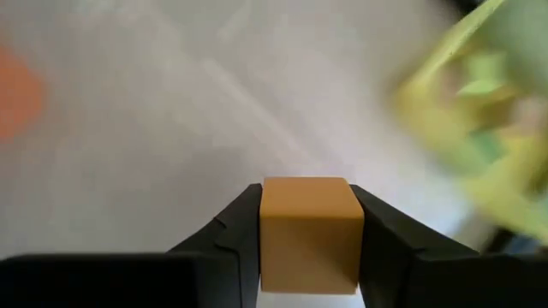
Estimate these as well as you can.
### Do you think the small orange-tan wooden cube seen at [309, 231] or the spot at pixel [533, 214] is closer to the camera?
the small orange-tan wooden cube seen at [309, 231]

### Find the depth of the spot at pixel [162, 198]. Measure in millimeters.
223 millimeters

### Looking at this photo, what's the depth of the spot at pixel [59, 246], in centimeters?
21.0 centimeters

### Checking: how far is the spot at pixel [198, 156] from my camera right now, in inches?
9.0 inches

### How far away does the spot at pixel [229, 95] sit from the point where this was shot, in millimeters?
235 millimeters

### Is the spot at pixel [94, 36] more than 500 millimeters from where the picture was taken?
nope

